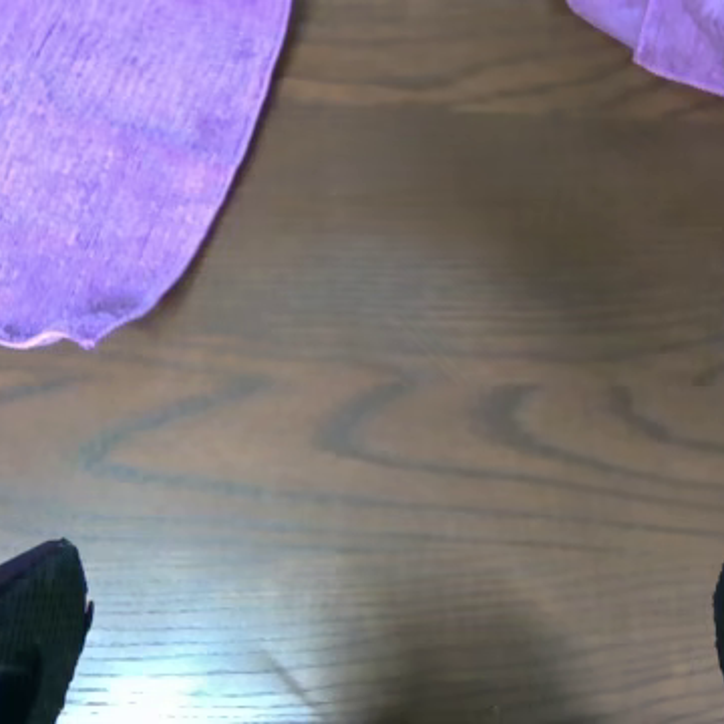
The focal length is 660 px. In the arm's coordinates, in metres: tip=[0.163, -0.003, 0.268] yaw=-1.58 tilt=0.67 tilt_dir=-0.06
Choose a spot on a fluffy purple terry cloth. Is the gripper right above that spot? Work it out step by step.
Fluffy purple terry cloth: at (5, 137)
Where the gripper would land: (375, 538)
Offset right in the picture: about -0.233 m
Offset up in the picture: about 0.238 m
Picture right, in the arm's axes = (cos(yaw), sin(yaw)) = (cos(-1.58), sin(-1.58)) = (-0.009, -1.000)
Picture up, in the arm's axes = (-sin(yaw), cos(yaw)) = (1.000, -0.009)
Move = offset right * picture right + offset up * picture up = -0.233 * (-0.009, -1.000) + 0.238 * (1.000, -0.009) = (0.240, 0.231) m
New position = tip + move = (0.163, -0.003) + (0.240, 0.231) = (0.403, 0.228) m
Distance to move = sqrt(0.240^2 + 0.231^2) = 0.333 m
Lined up (within 0.02 m)? 0.333 >= 0.02, so no
